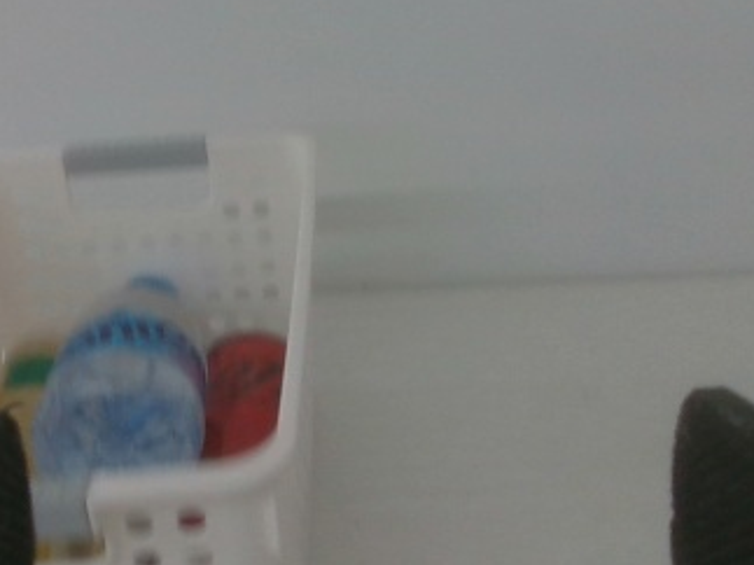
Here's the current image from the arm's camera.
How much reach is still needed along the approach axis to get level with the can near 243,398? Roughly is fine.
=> Estimated 0.31 meters.
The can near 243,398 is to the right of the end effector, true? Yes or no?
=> No.
